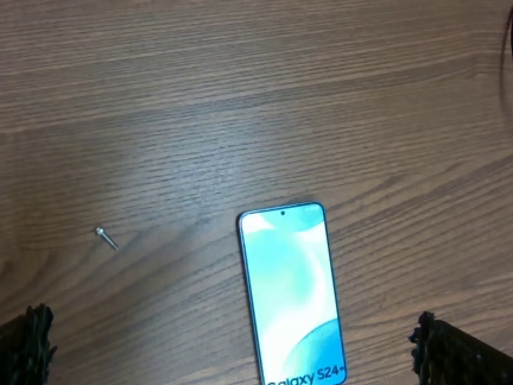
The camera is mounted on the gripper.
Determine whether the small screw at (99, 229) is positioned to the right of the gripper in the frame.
no

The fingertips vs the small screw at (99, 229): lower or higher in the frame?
lower

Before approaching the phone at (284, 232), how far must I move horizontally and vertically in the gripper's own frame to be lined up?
right by 4.0 cm, then down by 9.1 cm

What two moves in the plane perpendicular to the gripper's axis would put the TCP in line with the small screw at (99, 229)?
left by 10.3 cm, then down by 7.6 cm

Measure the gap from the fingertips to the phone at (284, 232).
approximately 22.4 cm

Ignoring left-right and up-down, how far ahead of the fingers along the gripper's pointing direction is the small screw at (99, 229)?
approximately 17.9 cm

